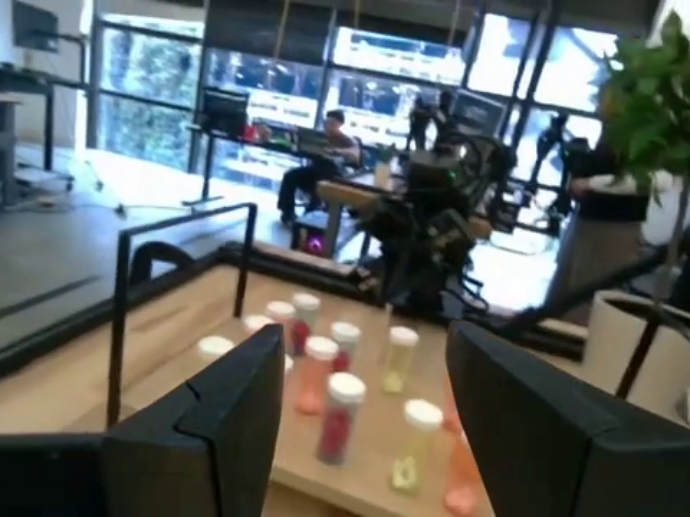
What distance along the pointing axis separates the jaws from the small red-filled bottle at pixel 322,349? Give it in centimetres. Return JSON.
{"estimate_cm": 22.8}
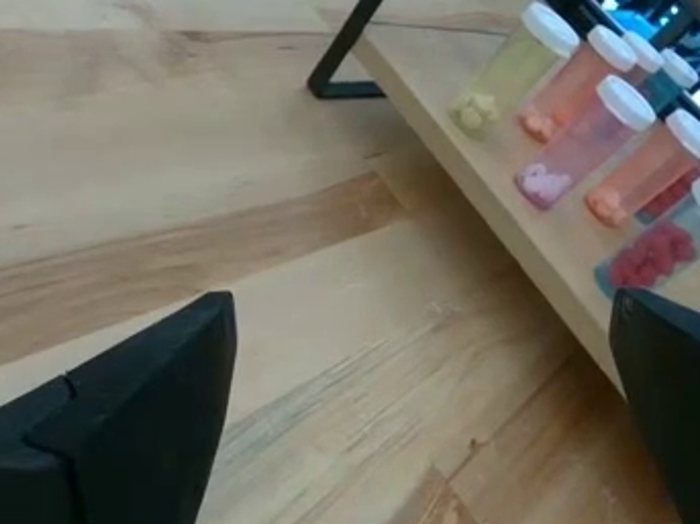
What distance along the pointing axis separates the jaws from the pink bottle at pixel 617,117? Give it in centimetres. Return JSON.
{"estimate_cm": 16.8}
